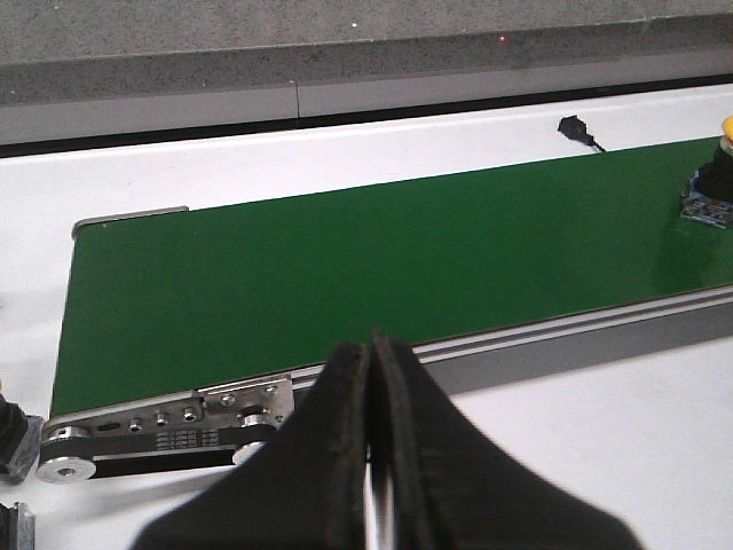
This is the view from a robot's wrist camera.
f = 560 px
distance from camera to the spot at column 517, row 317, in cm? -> 35.1
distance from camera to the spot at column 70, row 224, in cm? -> 49.3
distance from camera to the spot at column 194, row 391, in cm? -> 31.1
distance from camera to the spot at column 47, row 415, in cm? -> 37.3
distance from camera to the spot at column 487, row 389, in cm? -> 39.4
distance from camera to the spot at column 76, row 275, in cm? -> 36.7
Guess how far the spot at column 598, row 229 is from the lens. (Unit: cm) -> 40.7
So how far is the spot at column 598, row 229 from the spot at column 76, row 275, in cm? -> 35.9
